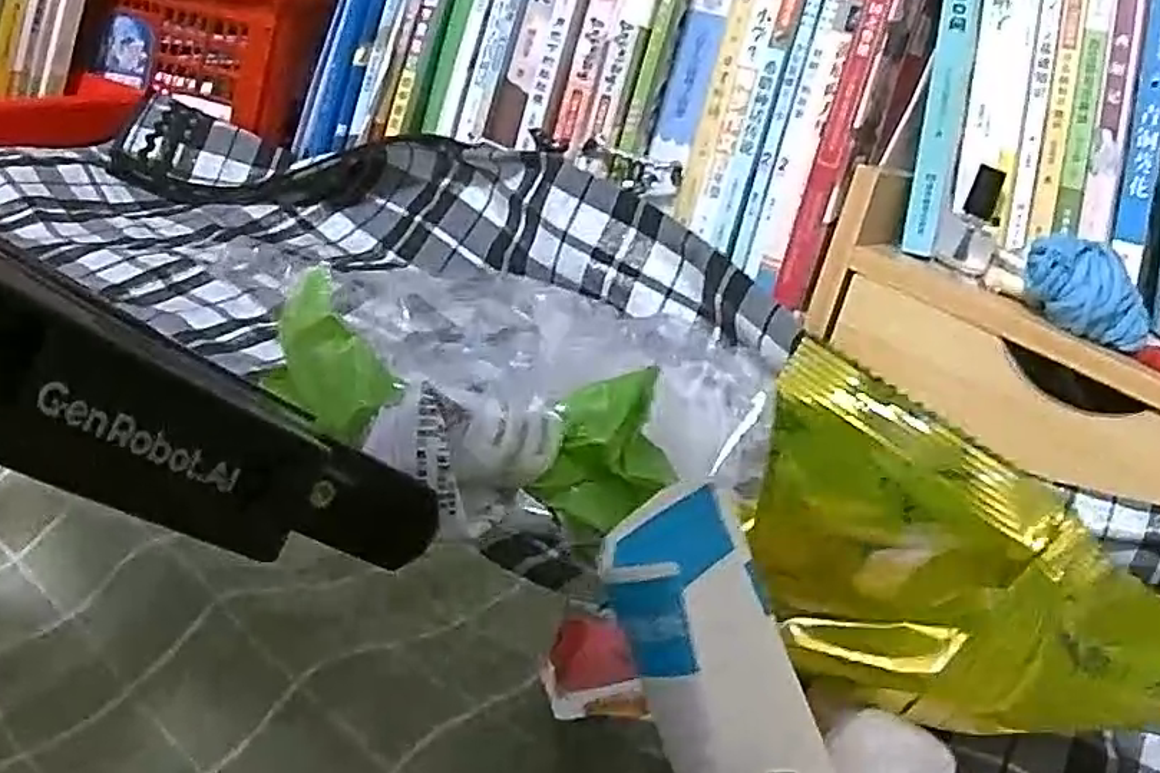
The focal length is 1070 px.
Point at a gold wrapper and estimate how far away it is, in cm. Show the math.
Position in the image: (934, 581)
Edges: (765, 479), (1154, 724)
Span in pixels = sqrt((1154 - 765)^2 + (724 - 479)^2) = 460 px
Real span ≈ 9.1 cm
Distance from the camera = focal length * real span / span in pixels = 1070 * 9.1 / 460 = 21.2 cm
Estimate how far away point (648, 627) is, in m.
0.130
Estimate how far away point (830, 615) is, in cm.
22.3
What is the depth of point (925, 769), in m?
0.221
